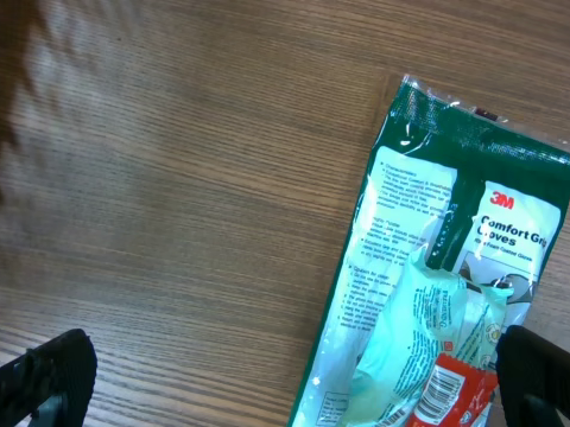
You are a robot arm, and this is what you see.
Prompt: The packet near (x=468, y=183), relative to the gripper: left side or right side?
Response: Right

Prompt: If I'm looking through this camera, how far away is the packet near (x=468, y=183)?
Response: 0.24 meters

